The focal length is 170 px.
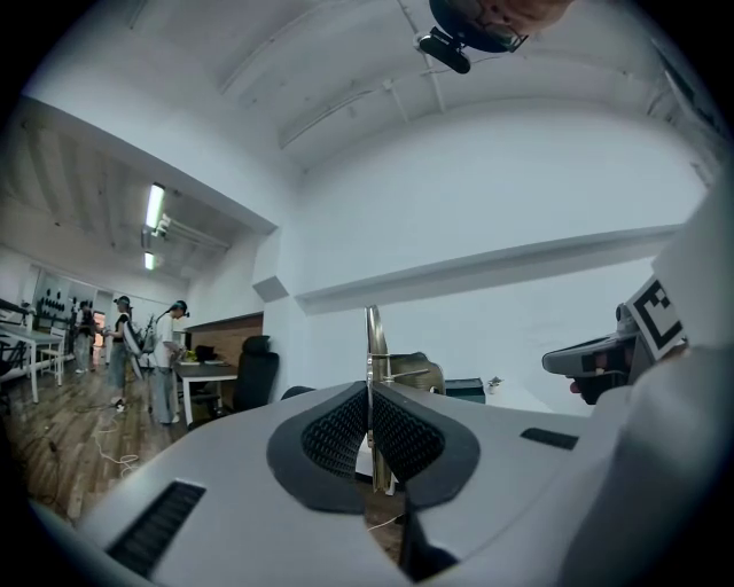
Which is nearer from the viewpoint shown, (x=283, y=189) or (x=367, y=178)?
(x=367, y=178)

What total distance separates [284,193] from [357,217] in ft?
3.258

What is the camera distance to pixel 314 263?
54.13 inches

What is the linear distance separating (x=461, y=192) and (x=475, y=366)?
1051 mm

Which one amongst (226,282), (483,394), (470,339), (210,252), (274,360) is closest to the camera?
(483,394)

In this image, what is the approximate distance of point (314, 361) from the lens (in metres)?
1.351

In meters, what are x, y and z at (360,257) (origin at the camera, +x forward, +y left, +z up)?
(1.163, 0.032, 0.260)

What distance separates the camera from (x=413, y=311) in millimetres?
1071

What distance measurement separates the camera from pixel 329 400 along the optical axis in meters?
0.080

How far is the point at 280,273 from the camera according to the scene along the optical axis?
4.412ft

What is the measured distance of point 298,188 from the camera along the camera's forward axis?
1793 millimetres

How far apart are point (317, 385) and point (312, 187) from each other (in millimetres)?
2017

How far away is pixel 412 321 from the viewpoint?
1.060 m

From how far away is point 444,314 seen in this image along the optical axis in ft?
3.203

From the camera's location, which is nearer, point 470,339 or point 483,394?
point 483,394

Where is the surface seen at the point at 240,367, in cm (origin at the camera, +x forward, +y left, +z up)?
(128.7, 112.0, -64.8)

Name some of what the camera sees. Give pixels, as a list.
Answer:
- single slim metal implement (374, 344)

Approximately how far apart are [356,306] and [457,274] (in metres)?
0.729
